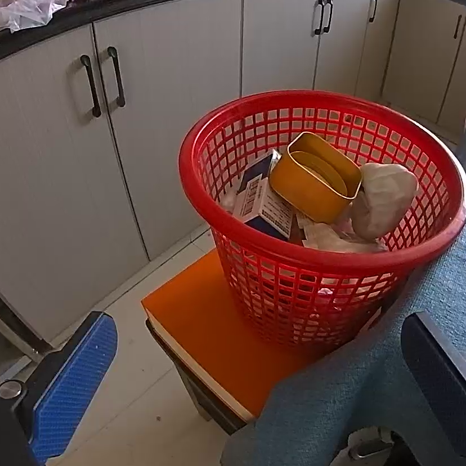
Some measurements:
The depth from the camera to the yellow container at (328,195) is 24.0cm.
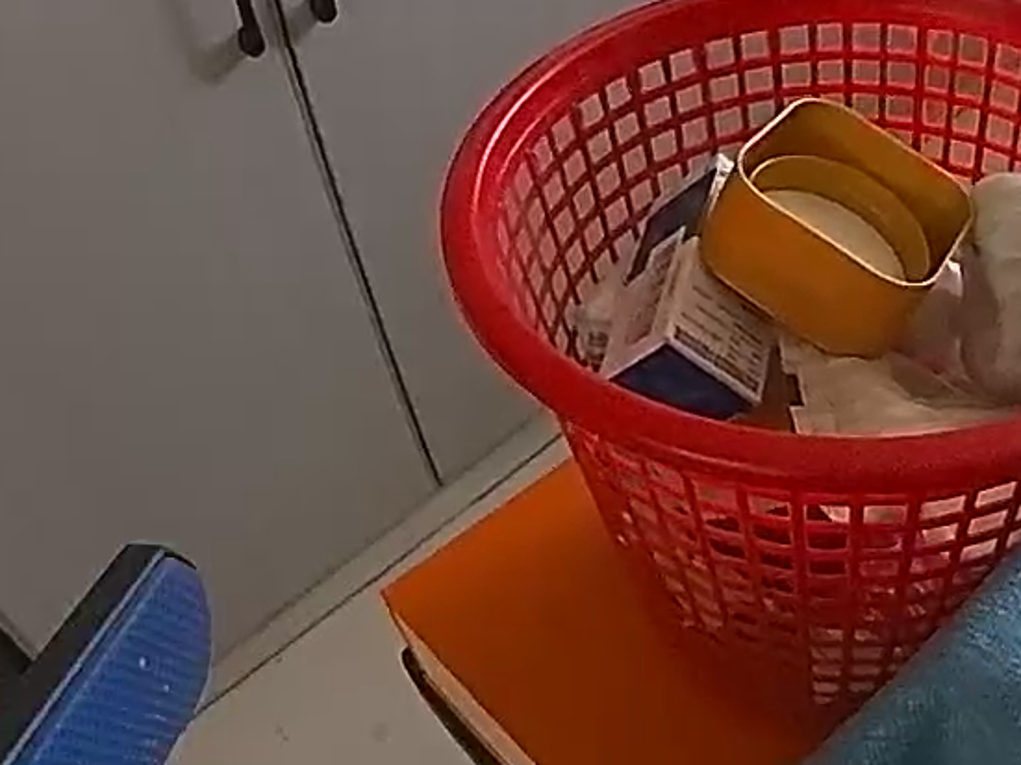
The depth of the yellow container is 33.8cm.
